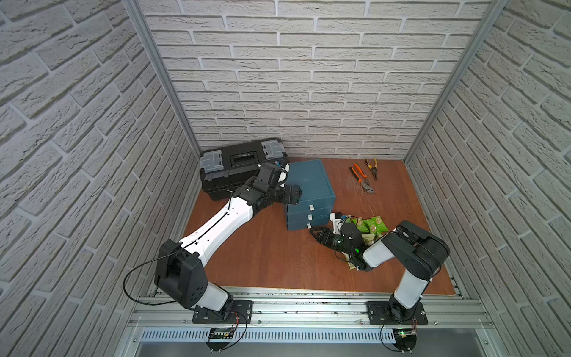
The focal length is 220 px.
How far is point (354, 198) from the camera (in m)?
1.074
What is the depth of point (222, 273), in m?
0.845
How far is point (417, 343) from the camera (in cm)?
70.8
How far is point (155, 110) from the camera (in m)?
0.861
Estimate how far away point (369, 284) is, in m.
0.824
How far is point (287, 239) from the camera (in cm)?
93.2
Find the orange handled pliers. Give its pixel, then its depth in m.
(361, 177), 1.149 m
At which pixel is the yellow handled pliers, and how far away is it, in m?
(374, 172), 1.170 m
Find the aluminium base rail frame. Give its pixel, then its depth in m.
(290, 322), 0.744 m
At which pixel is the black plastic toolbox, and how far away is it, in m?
(223, 171), 0.942 m
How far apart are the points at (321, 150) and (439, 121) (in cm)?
57.8
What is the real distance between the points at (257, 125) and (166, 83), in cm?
42.0
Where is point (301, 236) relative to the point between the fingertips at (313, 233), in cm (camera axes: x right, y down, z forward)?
-4.9, 1.7, 2.2
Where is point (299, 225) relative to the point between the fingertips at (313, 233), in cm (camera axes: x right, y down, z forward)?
-5.8, -3.3, 0.1
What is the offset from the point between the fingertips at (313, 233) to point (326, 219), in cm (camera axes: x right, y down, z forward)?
5.6, -6.3, -2.4
